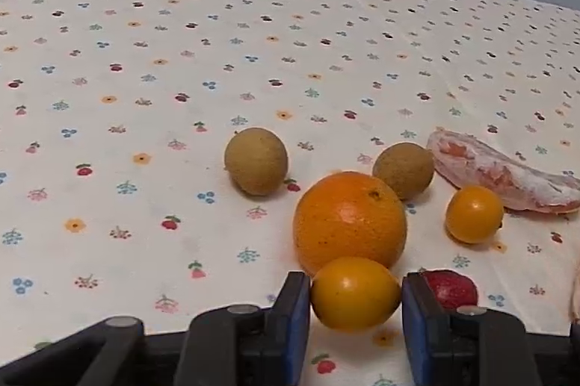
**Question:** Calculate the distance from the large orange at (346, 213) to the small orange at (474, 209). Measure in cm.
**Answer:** about 6.9 centimetres

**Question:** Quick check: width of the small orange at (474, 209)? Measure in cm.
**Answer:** about 2.4 centimetres

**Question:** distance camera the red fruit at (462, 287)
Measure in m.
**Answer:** about 0.190 metres

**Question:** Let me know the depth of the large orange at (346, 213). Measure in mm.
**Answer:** about 189 millimetres

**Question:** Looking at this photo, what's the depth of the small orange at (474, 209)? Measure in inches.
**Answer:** about 9.1 inches

